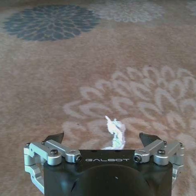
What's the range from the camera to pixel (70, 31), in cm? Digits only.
56
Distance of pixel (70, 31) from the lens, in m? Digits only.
0.56
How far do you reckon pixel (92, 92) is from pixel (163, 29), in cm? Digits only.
41
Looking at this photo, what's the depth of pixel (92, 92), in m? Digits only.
0.35
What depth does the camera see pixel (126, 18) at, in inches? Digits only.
25
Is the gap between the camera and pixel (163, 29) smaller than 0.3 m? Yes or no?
No
